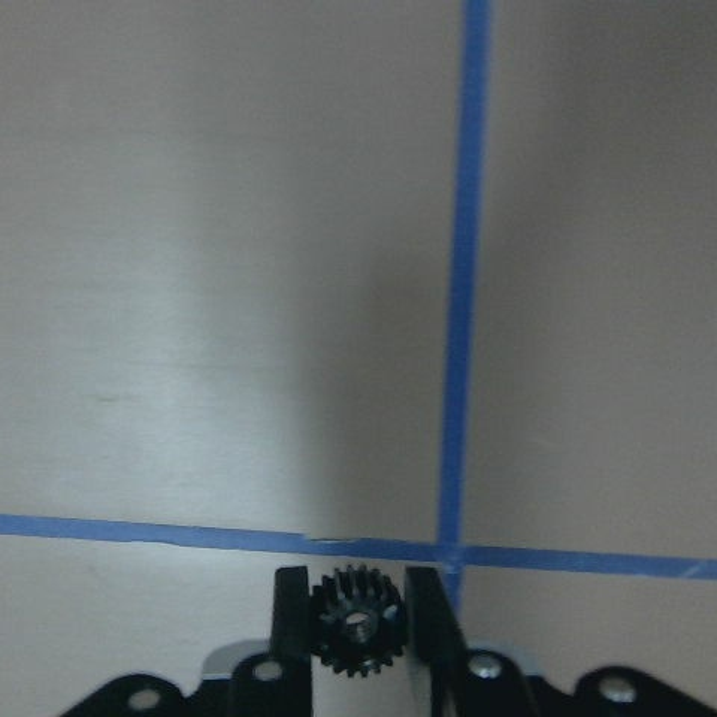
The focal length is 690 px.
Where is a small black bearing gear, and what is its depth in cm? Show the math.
Pixel: (356, 604)
Opposite edges: (313, 624), (404, 617)
Span in pixels = √((404 - 313)² + (624 - 617)²) = 91 px
True span ≈ 1.8 cm
Distance from the camera = focal length × true span / span in pixels = 690 × 1.8 / 91 = 13.6 cm
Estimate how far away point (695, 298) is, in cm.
27.0
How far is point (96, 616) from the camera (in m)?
0.330
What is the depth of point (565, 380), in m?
0.282
